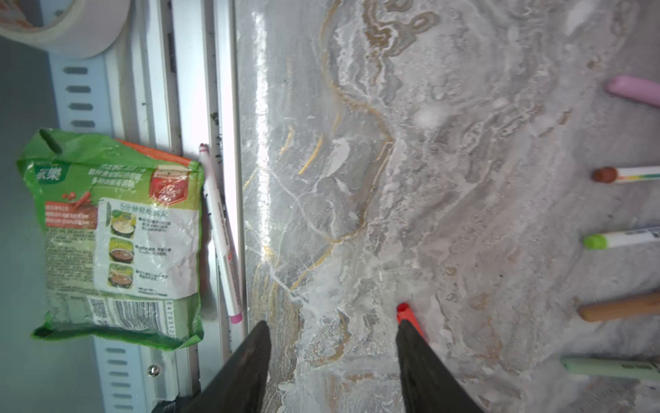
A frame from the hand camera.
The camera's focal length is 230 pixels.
<question>Range to the white pen at (x=214, y=201)? No need to be exact.</question>
<answer>170 mm</answer>
<question>Find the gripper displacement, left-right and up-down in the camera view, that aligns it with the white pen at (x=214, y=201). No need to be exact.</question>
<answer>left: 86 mm, up: 13 mm</answer>
<question>how far left-right is the pale green pen at (x=576, y=364) relative to the hand
No need to be exact.</question>
<answer>right: 195 mm</answer>
<question>According to the camera on the gripper, do we move up or down to point at the pale green pen at (x=576, y=364)?</question>
<answer>down</answer>
<question>How far forward is the pale green pen at (x=576, y=364), measured from the fingertips along where the gripper points? No need to be exact.</question>
<answer>50 mm</answer>
